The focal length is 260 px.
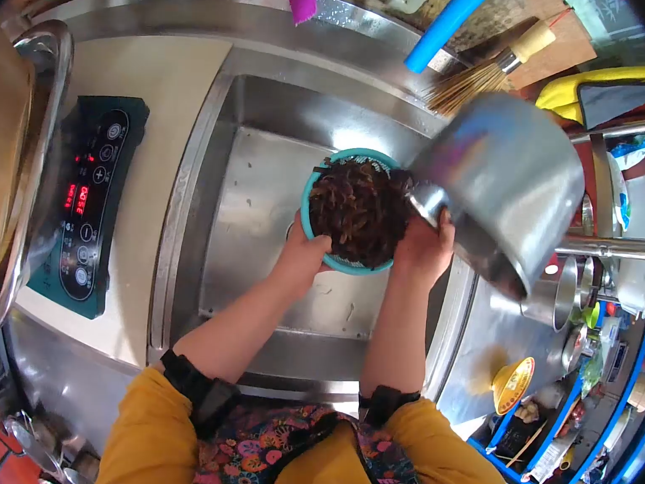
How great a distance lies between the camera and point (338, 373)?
0.68m

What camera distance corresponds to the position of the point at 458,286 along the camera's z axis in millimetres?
488

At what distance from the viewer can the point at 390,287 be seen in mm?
341

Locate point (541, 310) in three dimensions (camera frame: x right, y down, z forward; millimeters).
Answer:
(589, 181, 490)

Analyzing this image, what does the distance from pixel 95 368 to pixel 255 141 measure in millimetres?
781

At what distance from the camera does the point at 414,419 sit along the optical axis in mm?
254

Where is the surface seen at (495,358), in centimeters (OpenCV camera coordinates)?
(48.7, 32.1, 55.0)

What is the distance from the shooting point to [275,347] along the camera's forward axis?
1.977 ft

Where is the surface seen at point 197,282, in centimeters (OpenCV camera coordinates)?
(-28.6, 9.3, 54.2)

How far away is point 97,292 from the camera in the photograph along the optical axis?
0.24m

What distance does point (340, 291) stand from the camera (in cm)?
89.3

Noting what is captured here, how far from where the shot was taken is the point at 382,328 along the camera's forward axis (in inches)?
13.17

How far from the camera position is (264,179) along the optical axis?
2.034 ft
